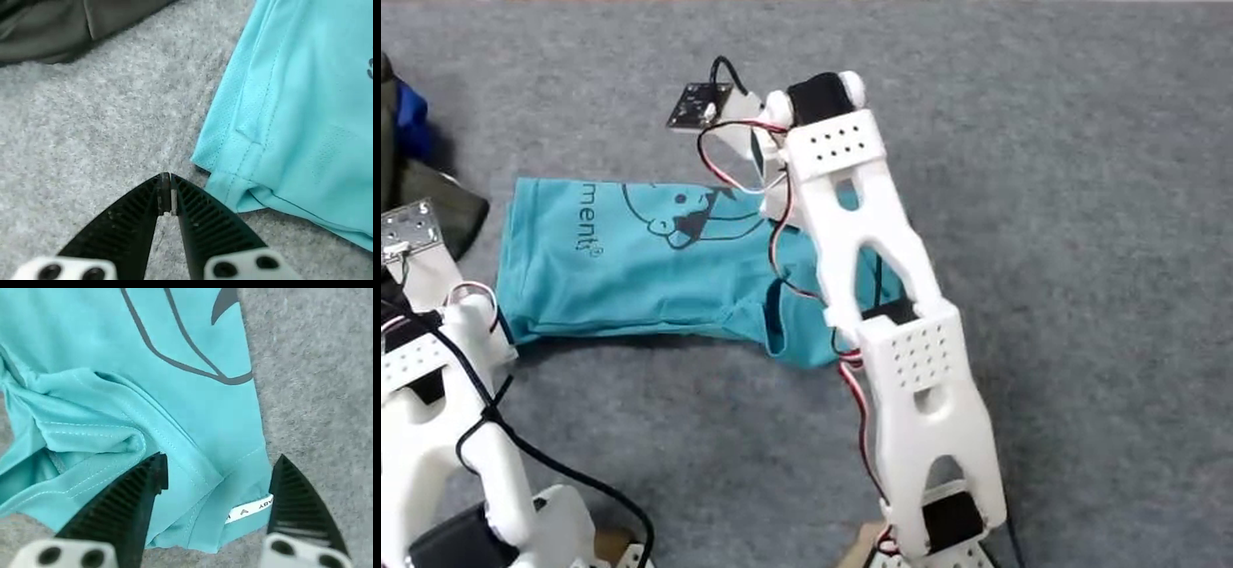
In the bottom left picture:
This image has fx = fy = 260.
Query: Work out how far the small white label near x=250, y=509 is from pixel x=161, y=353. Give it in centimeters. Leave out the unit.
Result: 12.2
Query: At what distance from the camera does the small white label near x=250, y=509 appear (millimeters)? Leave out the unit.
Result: 187
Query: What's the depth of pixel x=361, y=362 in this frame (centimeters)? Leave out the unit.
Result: 16.3
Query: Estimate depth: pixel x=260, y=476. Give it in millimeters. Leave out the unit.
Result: 182
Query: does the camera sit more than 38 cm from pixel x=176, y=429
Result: No
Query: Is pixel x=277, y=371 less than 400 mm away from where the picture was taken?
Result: Yes
